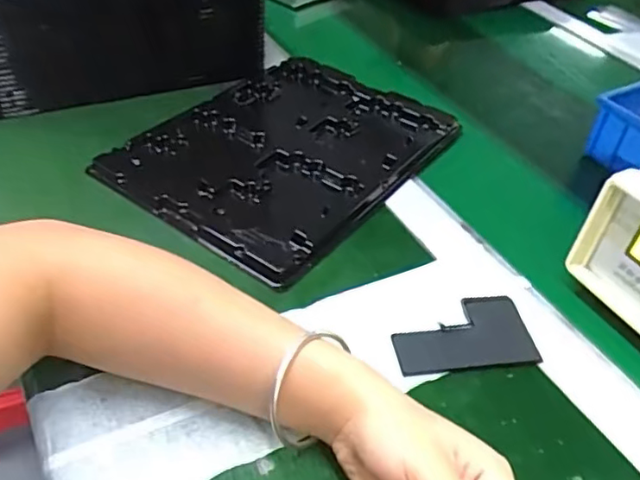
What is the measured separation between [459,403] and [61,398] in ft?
0.802

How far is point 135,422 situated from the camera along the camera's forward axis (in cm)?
34.8

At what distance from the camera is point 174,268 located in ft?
1.121

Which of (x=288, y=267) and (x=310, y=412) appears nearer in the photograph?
(x=310, y=412)

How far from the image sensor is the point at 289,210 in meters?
0.522

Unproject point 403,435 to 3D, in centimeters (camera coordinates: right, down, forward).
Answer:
(4.0, 9.2, 28.3)

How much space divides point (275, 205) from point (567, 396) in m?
0.280

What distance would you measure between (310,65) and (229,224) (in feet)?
1.041

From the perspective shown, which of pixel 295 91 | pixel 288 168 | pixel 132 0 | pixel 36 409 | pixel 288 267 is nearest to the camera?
pixel 36 409

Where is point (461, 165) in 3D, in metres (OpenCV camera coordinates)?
(0.142, -0.075, 0.600)

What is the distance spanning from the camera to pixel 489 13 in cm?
99.0

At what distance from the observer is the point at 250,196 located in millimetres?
517

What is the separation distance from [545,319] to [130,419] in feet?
0.965

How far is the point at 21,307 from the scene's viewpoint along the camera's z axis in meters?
0.306

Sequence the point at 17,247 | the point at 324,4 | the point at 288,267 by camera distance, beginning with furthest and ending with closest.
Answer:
the point at 324,4, the point at 288,267, the point at 17,247

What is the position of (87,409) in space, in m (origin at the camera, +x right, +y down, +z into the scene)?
(-0.136, 0.099, 0.350)

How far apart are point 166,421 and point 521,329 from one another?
0.246 metres

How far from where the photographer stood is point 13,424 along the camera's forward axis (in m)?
1.047

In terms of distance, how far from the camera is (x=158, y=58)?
0.742 meters

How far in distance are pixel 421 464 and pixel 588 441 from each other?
0.156 metres

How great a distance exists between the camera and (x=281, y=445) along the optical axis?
345mm

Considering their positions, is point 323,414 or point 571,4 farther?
point 571,4

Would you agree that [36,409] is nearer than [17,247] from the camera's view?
No
